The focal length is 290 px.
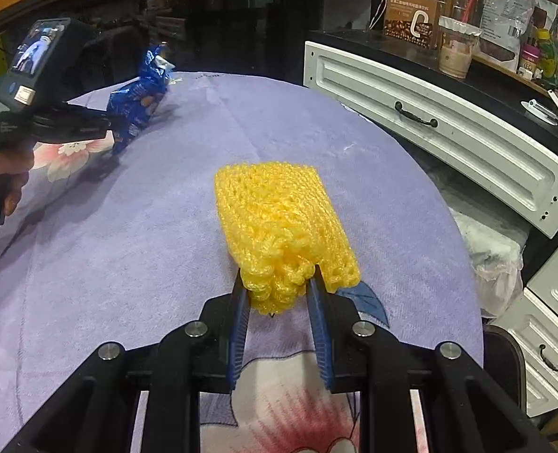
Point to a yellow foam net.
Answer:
(278,217)

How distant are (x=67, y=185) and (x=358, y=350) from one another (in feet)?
1.078

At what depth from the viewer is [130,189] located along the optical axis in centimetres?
25.5

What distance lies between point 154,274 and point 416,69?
24.33 inches

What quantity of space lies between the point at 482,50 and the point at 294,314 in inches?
30.26

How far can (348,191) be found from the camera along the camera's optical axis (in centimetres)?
25.4

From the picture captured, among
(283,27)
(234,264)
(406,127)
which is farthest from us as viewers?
(283,27)

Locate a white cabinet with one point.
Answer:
(443, 131)

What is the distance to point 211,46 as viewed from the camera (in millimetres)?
1221

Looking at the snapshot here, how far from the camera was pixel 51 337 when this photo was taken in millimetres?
148

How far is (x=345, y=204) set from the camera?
0.243 meters

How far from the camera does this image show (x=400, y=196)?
0.250 meters

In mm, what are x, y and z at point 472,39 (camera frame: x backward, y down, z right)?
(-382, -353, 380)

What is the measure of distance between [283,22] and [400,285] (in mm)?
1408

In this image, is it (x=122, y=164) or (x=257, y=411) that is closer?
(x=257, y=411)

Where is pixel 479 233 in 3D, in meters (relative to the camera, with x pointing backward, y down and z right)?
(-0.526, 0.026, 0.438)

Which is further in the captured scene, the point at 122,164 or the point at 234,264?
the point at 122,164

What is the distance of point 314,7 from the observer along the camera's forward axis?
104.6cm

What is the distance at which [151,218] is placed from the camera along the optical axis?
23.0 centimetres
